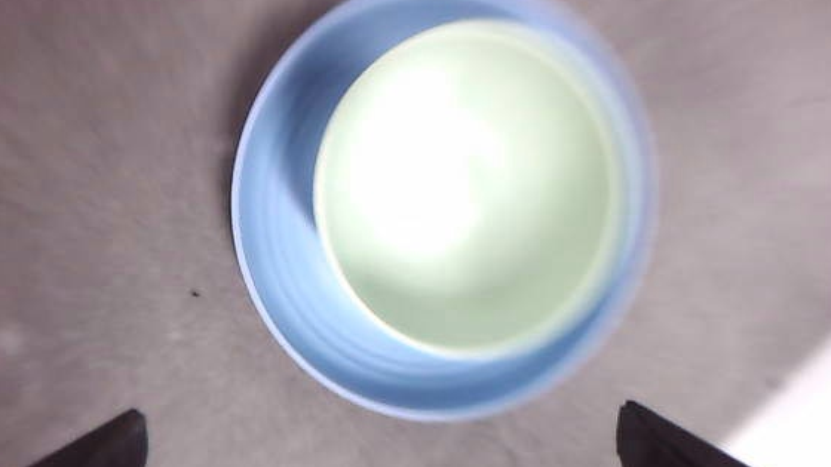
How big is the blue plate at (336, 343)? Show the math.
Physical size ≈ 22.2 cm
Edge pixels: (288, 351), (599, 41)
Size in the image = √((599 - 288)² + (351 - 41)²) = 439 px
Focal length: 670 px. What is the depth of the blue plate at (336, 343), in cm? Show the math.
Distance from the camera = focal length × physical size / size in the image = 670 × 22.2 / 439 = 33.9 cm
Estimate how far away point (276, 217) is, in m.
0.311
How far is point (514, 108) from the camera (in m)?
0.311
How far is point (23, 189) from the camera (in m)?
0.293
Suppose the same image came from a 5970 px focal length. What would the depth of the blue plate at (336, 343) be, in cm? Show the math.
Distance from the camera = focal length × physical size / size in the image = 5970 × 22.2 / 439 = 301.9 cm
